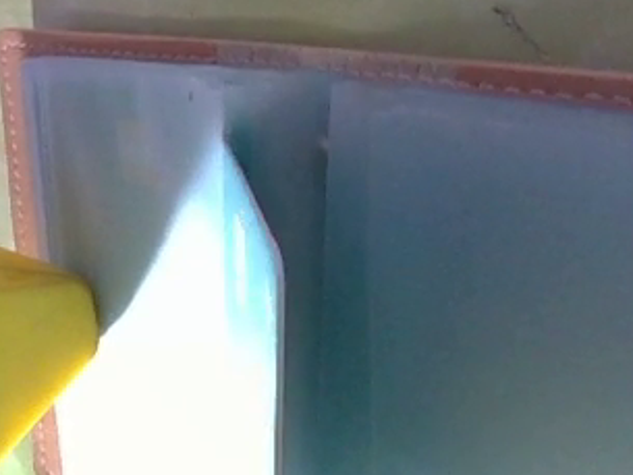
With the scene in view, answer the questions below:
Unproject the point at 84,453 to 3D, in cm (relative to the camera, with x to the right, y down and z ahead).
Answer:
(-5.2, 4.8, 17.6)

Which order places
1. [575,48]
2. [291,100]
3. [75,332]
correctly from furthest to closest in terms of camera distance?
[75,332] > [291,100] > [575,48]

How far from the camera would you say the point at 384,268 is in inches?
4.48

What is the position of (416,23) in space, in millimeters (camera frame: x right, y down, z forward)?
(13, -27, 105)

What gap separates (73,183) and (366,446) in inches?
2.90

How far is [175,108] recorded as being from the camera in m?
0.129

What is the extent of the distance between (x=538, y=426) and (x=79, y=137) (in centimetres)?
9.4

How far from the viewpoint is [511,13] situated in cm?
9.7

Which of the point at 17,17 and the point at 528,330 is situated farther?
the point at 17,17

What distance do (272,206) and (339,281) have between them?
15 millimetres

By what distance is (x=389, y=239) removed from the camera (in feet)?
0.368

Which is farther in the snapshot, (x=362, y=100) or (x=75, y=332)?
(x=75, y=332)

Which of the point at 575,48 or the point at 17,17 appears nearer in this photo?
the point at 575,48

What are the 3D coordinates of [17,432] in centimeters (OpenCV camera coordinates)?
(-5.0, 3.3, 13.1)

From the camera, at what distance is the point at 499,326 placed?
10.5 cm

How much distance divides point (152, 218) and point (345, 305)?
1.58 inches

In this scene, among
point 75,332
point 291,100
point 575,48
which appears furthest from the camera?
point 75,332

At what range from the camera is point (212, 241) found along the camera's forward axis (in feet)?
0.428

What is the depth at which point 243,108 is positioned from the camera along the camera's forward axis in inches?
4.69

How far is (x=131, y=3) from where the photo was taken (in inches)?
5.44

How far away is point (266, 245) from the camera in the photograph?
118 millimetres

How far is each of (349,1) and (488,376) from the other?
5.3 cm

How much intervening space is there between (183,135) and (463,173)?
4.8cm
